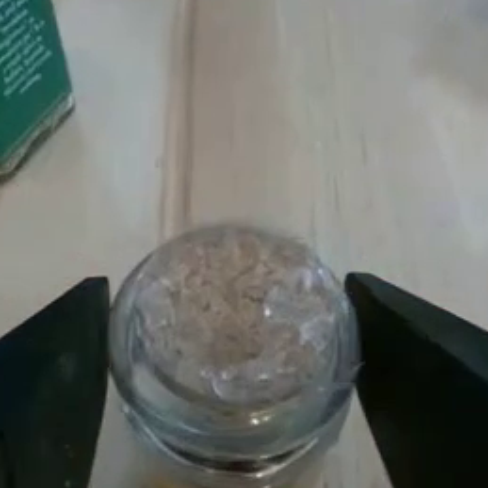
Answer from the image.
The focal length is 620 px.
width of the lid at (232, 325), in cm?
The lid at (232, 325) is approximately 3.7 cm in width.
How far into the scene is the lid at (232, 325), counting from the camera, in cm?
The distance from the camera to the lid at (232, 325) comes out to 9.0 cm.
